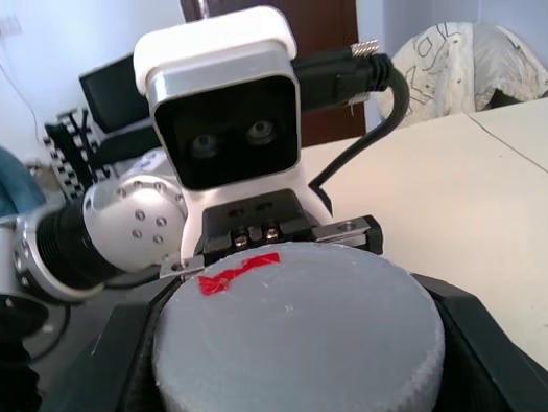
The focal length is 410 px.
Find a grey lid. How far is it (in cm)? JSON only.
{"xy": [300, 370], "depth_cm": 6.3}
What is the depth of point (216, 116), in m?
0.118
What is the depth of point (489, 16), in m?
1.175
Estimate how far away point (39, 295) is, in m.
0.258
